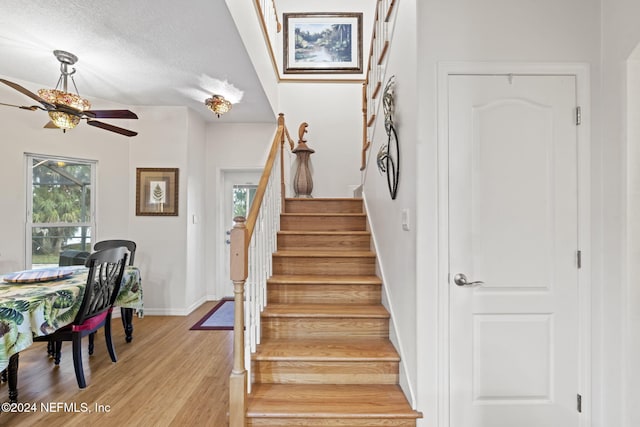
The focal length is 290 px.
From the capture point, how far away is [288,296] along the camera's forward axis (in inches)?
90.4

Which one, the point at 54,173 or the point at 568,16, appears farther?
the point at 54,173

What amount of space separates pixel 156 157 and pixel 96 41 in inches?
63.4

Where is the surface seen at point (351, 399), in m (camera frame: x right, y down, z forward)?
(0.18, 1.06, 1.68)

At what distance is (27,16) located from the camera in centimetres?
207

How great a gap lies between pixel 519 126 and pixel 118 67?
3347 millimetres

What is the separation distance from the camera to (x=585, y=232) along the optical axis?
1.58 metres

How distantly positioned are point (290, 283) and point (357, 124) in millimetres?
2890

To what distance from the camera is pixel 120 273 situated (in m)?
2.55

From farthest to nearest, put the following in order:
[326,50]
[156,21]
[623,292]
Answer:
[326,50] > [156,21] > [623,292]

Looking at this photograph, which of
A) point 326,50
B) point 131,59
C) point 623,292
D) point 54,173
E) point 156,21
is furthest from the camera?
point 326,50

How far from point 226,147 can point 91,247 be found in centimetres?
213

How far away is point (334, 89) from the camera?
4375 millimetres

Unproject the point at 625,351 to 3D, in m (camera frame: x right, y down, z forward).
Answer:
(1.53, 0.69, 1.47)

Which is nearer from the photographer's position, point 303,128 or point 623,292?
point 623,292

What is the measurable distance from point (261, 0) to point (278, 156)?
5.35 feet

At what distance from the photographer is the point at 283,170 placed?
135 inches

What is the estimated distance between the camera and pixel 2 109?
9.84 ft

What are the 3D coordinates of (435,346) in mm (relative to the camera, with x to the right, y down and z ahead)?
(609, 701, 1554)

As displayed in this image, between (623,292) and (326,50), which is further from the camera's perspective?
(326,50)

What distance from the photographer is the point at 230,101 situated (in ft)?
11.6

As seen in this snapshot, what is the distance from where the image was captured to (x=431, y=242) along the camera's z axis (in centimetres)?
156

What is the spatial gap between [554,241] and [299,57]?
4.14 m
